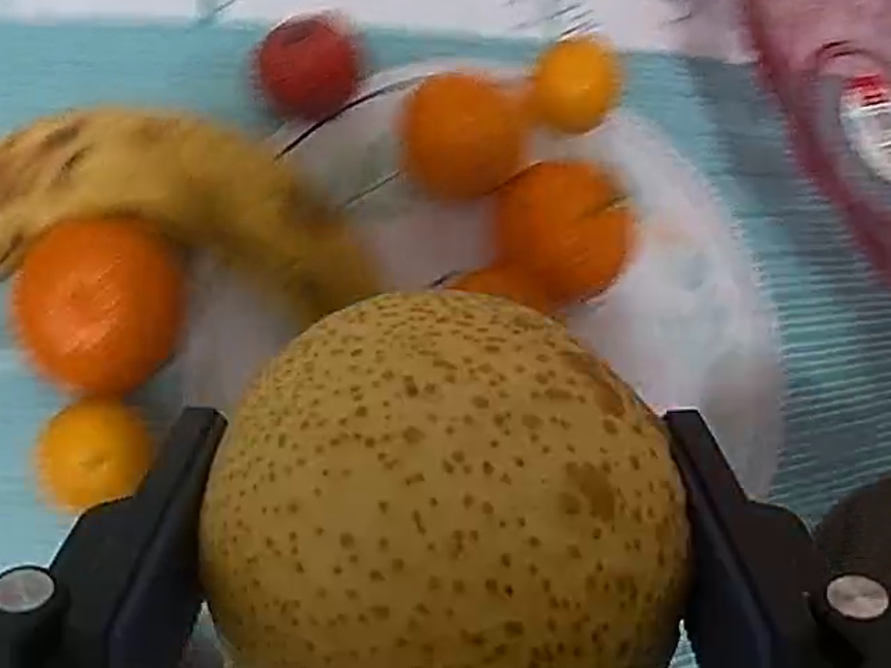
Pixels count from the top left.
<question>Is the small red fruit seen at column 306, row 64 to the left or right of the spotted banana in the image? Answer in JSON.</question>
<answer>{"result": "right"}</answer>
<question>For the small red fruit seen at column 306, row 64 to end up at the white plate seen at column 712, row 300, does it shift right or left? Answer in JSON.</question>
<answer>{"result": "right"}</answer>
<question>Which way, closer to the camera or farther from it, must the smaller orange seen at column 92, row 452 be carried to arrive at the white plate seen at column 712, row 300? Answer in JSON.</question>
<answer>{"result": "farther"}</answer>
<question>To bring the small red fruit seen at column 306, row 64 to the smaller orange seen at column 92, row 452, is the motion to the right or to the left in the image? Answer in JSON.</question>
<answer>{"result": "left"}</answer>
<question>Judging by the image, which way, down or up, should the spotted banana go to reach the smaller orange seen at column 92, row 452? Answer in JSON.</question>
<answer>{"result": "down"}</answer>
<question>Which is it in the photo: is the spotted banana up or down from the white plate seen at column 712, row 300? Answer in JSON.</question>
<answer>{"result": "up"}</answer>
<question>To put the smaller orange seen at column 92, row 452 at the small red fruit seen at column 306, row 64, which way in the frame must it move? Answer with up or down. Answer in JSON.</question>
<answer>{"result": "up"}</answer>
